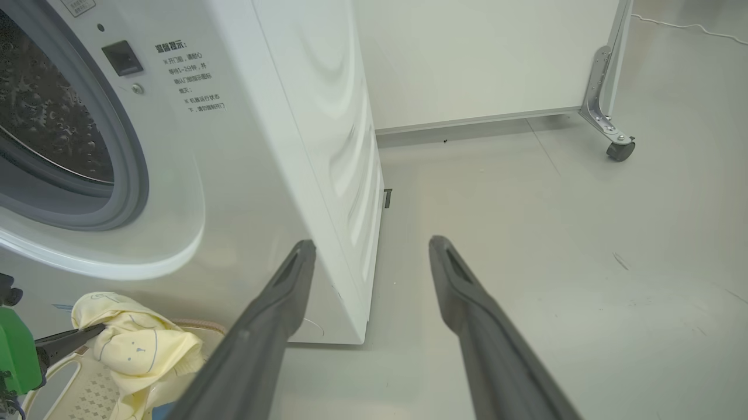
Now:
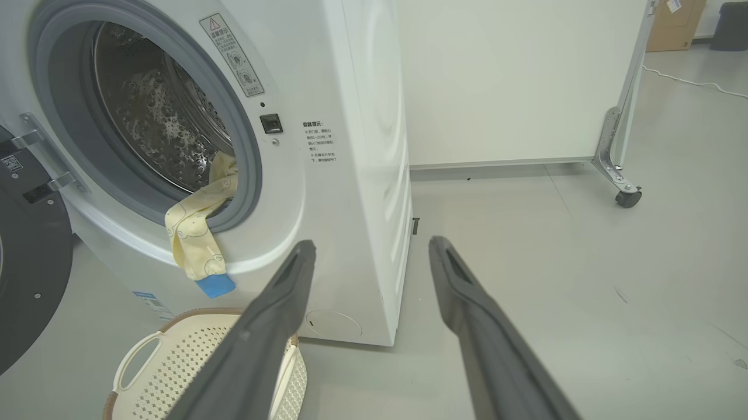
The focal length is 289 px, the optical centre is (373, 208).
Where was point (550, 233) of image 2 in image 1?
[537, 195]
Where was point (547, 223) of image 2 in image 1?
[534, 184]
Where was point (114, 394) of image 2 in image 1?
out of view
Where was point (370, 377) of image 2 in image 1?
[338, 382]
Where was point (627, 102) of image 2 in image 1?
[617, 41]
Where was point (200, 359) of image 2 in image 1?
[138, 377]
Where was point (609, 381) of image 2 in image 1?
[614, 363]
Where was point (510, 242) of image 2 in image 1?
[494, 208]
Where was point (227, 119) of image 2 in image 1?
[58, 59]
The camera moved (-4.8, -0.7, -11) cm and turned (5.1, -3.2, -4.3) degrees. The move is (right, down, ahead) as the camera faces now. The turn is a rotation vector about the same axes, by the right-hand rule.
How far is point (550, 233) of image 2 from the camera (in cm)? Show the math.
Match in image 1: (537, 195)
Lens distortion: small
With the camera's turn undone = (537, 195) rotated by (-5.1, 3.2, 4.3) degrees = (559, 234)
Shift in x = 559 − 550 = 9 px, too small to triangulate
Depth ≈ 78.2 cm
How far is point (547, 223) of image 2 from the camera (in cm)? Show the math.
Match in image 1: (534, 184)
Lens distortion: small
With the camera's turn undone = (534, 184) rotated by (-5.1, 3.2, 4.3) degrees = (556, 223)
Shift in x = 556 − 547 = 9 px, too small to triangulate
Depth ≈ 81.3 cm
